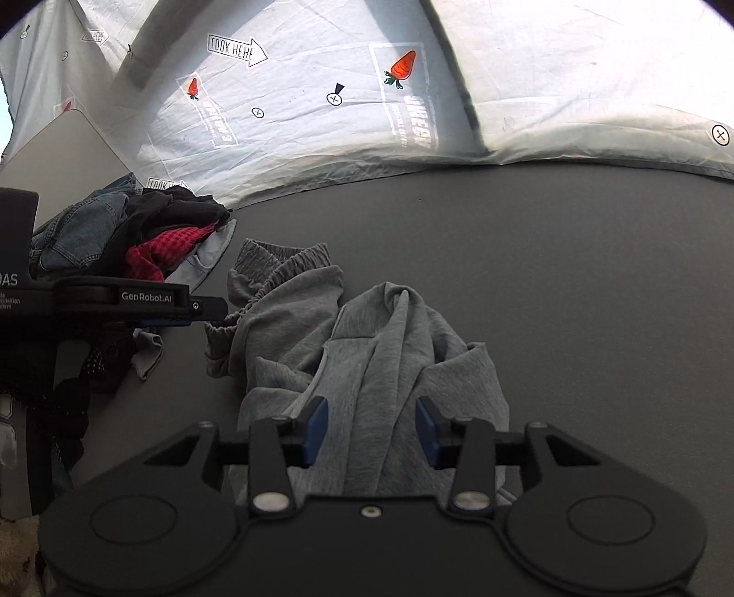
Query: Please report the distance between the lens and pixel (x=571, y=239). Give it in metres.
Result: Around 0.287 meters
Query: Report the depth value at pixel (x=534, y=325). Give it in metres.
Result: Around 0.251 meters
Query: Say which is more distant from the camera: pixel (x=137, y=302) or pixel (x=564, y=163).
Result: Pixel (x=564, y=163)
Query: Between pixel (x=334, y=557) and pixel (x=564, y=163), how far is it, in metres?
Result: Around 0.475 meters
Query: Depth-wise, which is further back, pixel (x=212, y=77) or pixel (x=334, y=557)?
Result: Pixel (x=212, y=77)
